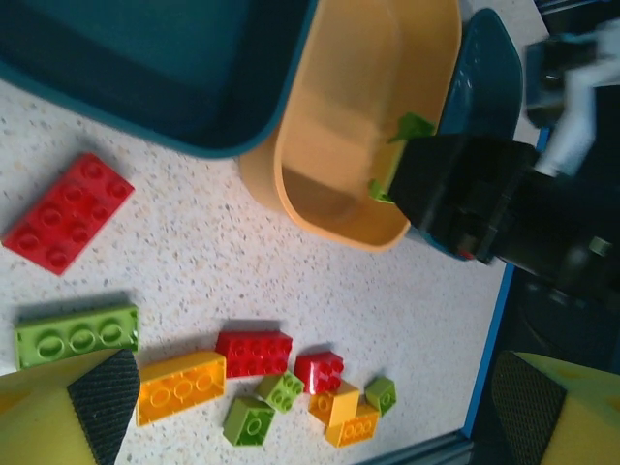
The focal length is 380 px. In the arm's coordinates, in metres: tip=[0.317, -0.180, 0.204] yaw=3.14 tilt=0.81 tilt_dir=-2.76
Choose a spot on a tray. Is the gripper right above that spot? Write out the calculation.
Tray: at (358, 107)
Spot straight below the gripper: (100, 243)
Offset right in the image ≈ 0.229 m
Offset up in the image ≈ 0.098 m
Image right, in the arm's axes = (cos(yaw), sin(yaw)) = (cos(3.14), sin(3.14)) = (-1.000, 0.002)
Image up, in the arm's axes = (-sin(yaw), cos(yaw)) = (-0.002, -1.000)
Move = offset right × image right + offset up × image up = 0.229 × (-1.000, 0.002) + 0.098 × (-0.002, -1.000) = (-0.229, -0.098) m
Target = tip + move = (0.317, -0.180) + (-0.229, -0.098) = (0.088, -0.278) m
Distance to move = √((-0.229)² + (-0.098)²) = 0.249 m
Lined up (within 0.02 m)? 0.249 ≥ 0.02, so no
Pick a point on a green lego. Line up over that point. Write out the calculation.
Green lego: at (412, 126)
Spot straight below the gripper: (100, 243)
Offset right in the image ≈ 0.174 m
Offset up in the image ≈ 0.072 m
Image right, in the arm's axes = (cos(yaw), sin(yaw)) = (cos(3.14), sin(3.14)) = (-1.000, 0.002)
Image up, in the arm's axes = (-sin(yaw), cos(yaw)) = (-0.002, -1.000)
Move = offset right × image right + offset up × image up = 0.174 × (-1.000, 0.002) + 0.072 × (-0.002, -1.000) = (-0.174, -0.072) m
Target = tip + move = (0.317, -0.180) + (-0.174, -0.072) = (0.143, -0.252) m
Distance to move = √((-0.174)² + (-0.072)²) = 0.188 m
Lined up before moving (within 0.02 m)? 0.188 ≥ 0.02, so no
